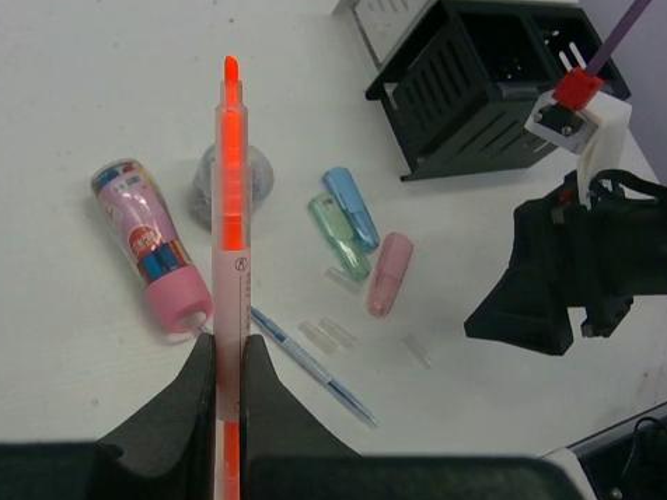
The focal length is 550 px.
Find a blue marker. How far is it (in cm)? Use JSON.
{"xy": [352, 209], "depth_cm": 49.9}
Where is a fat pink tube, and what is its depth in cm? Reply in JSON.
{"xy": [150, 244], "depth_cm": 39.2}
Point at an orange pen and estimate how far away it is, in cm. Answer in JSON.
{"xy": [230, 224], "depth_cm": 13.4}
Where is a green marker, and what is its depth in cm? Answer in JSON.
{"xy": [335, 231], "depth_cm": 48.4}
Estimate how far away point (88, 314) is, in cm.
39.7
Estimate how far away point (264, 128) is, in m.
0.52
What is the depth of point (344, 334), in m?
0.46
